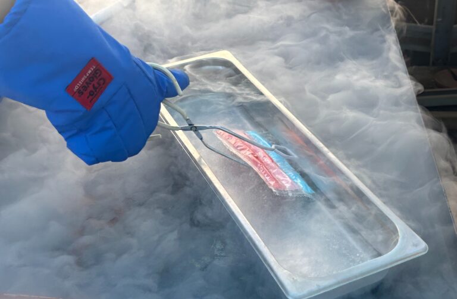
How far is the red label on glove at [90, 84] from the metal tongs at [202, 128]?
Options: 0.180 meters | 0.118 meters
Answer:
0.180 meters
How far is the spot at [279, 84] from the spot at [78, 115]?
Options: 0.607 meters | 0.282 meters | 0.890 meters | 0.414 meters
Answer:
0.414 meters
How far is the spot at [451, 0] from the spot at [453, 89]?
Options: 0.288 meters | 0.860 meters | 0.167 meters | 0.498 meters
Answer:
0.167 meters
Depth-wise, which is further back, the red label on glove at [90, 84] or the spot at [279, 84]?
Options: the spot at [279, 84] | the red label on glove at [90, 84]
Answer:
the spot at [279, 84]
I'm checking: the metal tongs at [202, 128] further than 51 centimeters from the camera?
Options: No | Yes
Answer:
Yes
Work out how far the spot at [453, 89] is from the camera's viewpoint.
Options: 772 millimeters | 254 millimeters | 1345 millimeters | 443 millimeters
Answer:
1345 millimeters
